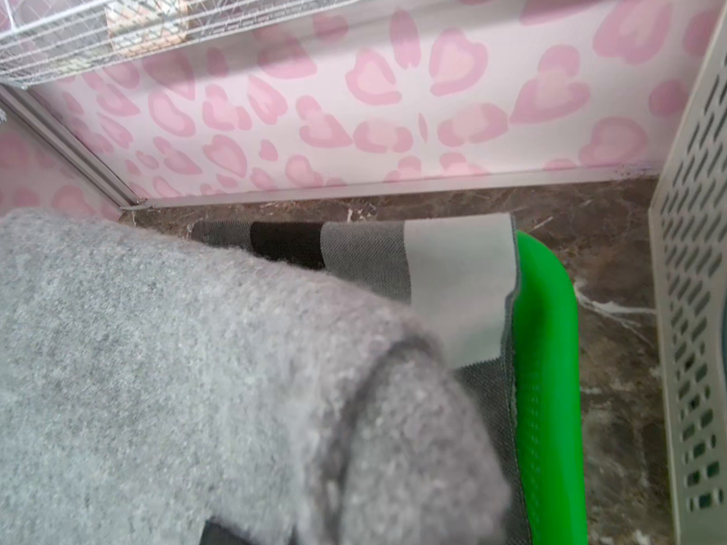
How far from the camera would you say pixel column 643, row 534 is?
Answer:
~25.7 centimeters
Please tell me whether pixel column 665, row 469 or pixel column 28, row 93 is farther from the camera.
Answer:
pixel column 28, row 93
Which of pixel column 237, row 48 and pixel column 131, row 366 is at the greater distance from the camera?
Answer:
pixel column 237, row 48
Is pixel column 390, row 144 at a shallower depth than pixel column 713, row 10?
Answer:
no
